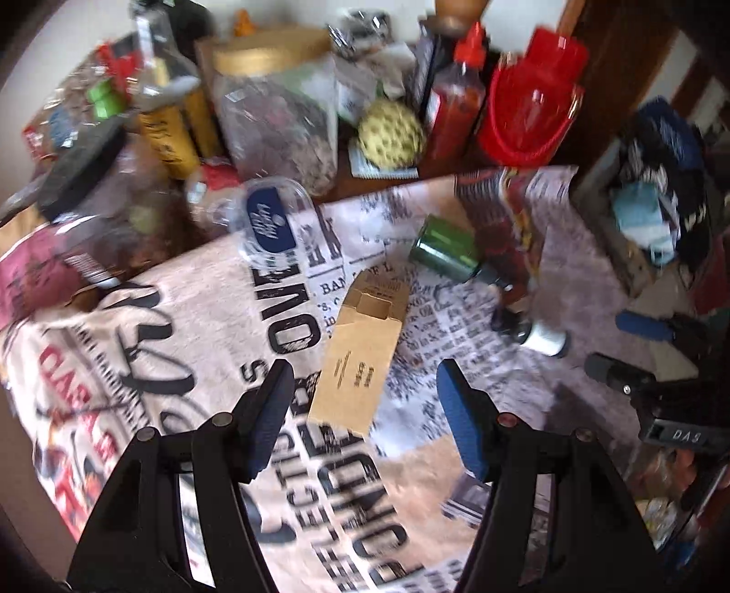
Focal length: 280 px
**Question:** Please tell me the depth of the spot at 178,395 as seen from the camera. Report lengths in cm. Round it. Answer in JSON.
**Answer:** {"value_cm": 17}

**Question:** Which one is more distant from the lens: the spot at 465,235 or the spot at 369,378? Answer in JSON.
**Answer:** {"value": "spot at 465,235"}

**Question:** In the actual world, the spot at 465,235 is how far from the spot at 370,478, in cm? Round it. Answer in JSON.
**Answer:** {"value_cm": 19}

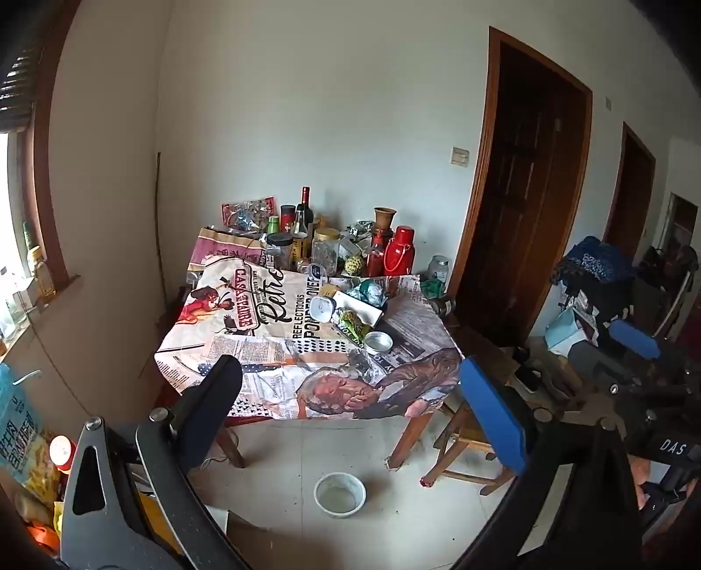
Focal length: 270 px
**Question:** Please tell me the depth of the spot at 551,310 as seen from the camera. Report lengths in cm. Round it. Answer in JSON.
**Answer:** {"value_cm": 155}

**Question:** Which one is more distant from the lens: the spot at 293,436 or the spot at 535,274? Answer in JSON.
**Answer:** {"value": "spot at 535,274"}

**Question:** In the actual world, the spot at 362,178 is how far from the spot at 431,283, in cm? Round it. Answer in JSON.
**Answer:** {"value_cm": 57}

